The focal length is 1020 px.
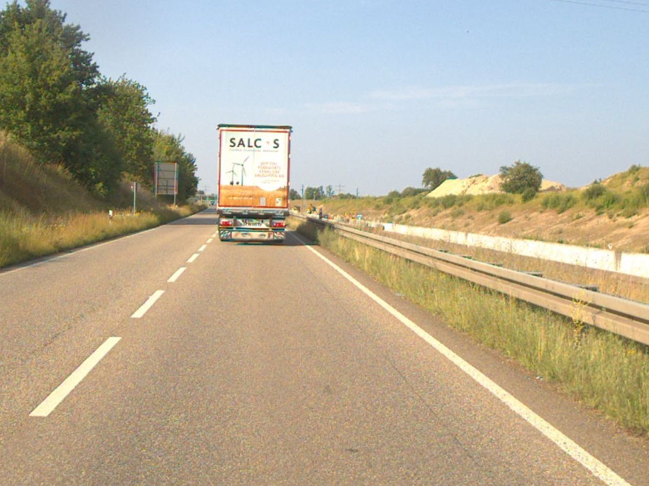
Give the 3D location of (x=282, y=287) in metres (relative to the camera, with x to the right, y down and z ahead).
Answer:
(-0.78, 0.79, 18.97)

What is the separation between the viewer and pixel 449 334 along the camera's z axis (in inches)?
486

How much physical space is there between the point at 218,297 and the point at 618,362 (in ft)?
30.1

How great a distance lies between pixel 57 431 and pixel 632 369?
4388 millimetres

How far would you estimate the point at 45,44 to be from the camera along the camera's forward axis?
63795 millimetres

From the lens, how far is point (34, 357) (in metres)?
10.00

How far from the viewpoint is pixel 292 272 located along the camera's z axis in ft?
75.9

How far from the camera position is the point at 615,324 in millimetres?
8828

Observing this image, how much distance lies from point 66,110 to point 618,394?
2195 inches

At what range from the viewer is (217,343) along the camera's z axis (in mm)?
11293

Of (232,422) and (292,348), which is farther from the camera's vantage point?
(292,348)

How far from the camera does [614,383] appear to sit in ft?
25.9

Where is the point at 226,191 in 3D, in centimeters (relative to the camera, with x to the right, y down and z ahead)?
(-334, -169, 3460)

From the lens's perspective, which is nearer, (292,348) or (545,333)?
(545,333)

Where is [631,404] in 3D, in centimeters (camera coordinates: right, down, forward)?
(214, 107, 726)

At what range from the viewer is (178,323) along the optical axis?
13.0 meters

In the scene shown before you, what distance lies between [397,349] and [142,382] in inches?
132

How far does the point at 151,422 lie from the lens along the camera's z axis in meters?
7.22

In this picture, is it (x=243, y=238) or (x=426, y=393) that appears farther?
(x=243, y=238)

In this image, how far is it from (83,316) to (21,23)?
55.0 meters

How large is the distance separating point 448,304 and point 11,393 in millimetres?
7187

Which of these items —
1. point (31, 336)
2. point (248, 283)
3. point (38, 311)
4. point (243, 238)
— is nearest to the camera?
point (31, 336)

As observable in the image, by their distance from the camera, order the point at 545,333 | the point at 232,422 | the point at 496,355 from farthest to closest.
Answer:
the point at 496,355 → the point at 545,333 → the point at 232,422
